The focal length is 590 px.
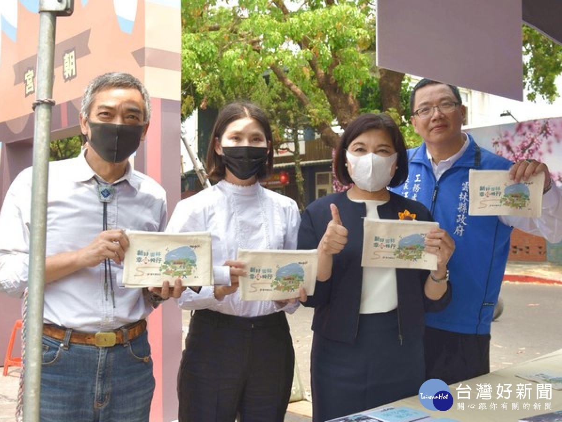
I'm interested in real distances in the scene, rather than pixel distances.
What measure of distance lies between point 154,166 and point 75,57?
152cm

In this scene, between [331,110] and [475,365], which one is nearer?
[475,365]

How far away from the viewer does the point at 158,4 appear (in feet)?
14.0

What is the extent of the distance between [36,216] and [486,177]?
72.3 inches

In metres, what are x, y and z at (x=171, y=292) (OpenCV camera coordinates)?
(-0.41, 0.30, 2.19)

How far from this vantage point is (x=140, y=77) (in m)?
4.26

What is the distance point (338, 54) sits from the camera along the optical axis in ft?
36.3

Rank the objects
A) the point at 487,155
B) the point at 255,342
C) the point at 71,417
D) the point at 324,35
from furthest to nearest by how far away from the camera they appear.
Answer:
the point at 324,35 → the point at 487,155 → the point at 255,342 → the point at 71,417

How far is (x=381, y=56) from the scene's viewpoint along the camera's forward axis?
2074 millimetres

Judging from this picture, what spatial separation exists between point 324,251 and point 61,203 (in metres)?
1.01

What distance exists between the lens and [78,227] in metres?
2.22

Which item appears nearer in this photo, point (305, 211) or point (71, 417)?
point (71, 417)

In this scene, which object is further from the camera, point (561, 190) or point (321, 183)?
point (321, 183)

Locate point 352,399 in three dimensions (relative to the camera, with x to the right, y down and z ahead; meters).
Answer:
(0.28, 0.75, 2.35)

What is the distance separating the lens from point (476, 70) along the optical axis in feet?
8.01

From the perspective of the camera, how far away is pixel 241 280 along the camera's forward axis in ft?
7.30

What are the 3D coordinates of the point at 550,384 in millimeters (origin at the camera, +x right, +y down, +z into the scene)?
(1118, 719, 2461)

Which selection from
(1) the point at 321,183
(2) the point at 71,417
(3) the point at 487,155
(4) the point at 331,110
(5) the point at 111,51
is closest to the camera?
(2) the point at 71,417

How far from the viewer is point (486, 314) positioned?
2827mm

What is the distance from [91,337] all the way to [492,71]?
6.34ft

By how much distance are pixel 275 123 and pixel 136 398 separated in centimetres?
1865

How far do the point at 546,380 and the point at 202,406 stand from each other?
4.79ft

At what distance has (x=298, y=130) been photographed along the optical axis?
23953 mm
